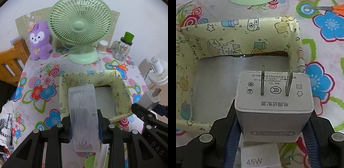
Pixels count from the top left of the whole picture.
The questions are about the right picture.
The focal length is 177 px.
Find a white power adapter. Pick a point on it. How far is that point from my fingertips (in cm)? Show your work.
Where the fingertips would meet: at (272, 108), depth ≈ 12.9 cm
White power adapter: at (274, 97), depth ≈ 8.8 cm
Forward = object depth − fingertip depth = 8.8 − 12.9 = -4.1 cm
Right of the fingertips ≈ 0.0 cm
Down from the fingertips ≈ -1.7 cm
Distance = √(forward² + right² + down²) = √((-4.1)² + 0.0² + (-1.7)²) = 4.4 cm
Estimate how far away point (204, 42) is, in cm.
28.2
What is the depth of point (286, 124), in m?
0.091
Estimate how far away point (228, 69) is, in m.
0.319
